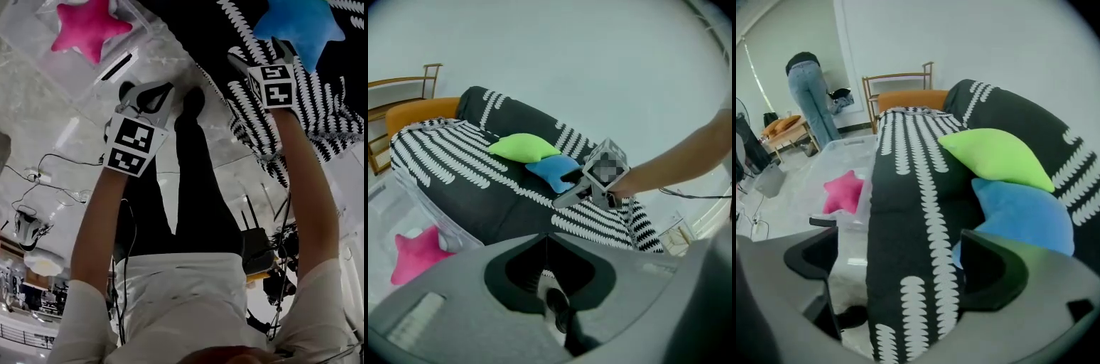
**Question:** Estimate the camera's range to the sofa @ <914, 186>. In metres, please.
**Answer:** approximately 0.329 metres

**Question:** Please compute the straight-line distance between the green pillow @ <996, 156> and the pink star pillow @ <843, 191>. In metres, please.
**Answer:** approximately 0.688 metres

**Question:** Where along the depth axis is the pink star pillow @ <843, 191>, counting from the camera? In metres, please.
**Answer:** approximately 0.525 metres

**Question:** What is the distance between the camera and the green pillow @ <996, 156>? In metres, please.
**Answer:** approximately 0.241 metres

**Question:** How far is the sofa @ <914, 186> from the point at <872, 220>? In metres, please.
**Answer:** approximately 0.161 metres

